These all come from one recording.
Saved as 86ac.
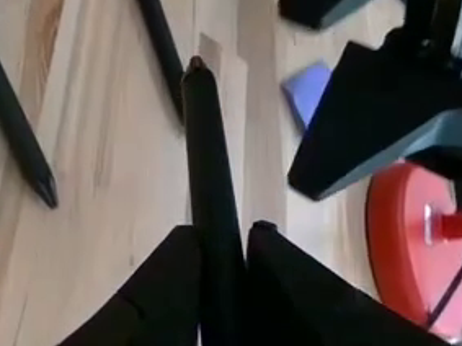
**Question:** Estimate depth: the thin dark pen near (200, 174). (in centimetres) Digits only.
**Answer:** 11.0

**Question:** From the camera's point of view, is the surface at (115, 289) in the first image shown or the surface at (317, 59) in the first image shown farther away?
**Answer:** surface at (317, 59) in the first image shown

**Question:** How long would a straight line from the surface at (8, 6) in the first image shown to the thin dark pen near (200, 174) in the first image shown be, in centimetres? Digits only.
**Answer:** 14.7

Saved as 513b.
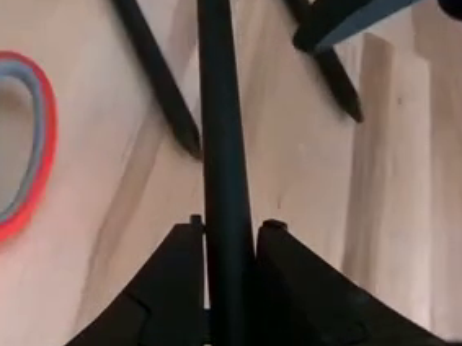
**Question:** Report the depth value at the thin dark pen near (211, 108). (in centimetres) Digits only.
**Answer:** 11.8

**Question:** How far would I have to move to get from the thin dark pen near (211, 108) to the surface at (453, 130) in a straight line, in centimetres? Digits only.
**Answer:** 21.8

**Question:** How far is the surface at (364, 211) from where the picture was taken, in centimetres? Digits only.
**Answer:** 24.6

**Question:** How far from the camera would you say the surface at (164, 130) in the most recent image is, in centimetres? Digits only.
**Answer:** 22.1

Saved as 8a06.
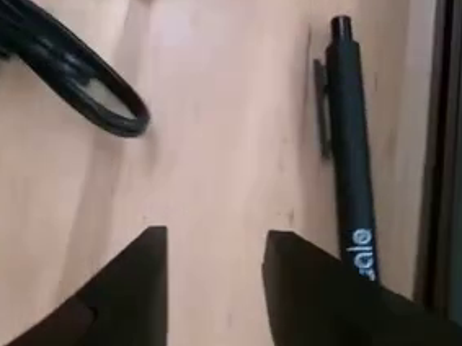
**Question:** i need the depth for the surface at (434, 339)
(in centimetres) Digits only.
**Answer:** 6.5

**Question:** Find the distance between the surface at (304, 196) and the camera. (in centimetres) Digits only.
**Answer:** 15.7

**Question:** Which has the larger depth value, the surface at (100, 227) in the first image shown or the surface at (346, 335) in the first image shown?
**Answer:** surface at (100, 227) in the first image shown

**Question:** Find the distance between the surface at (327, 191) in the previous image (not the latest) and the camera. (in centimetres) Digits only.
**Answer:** 24.2

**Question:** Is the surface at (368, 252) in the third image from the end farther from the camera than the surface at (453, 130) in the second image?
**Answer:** yes

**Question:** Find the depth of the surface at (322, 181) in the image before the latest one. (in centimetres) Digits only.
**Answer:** 24.3

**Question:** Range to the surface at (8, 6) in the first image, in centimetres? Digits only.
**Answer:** 20.8

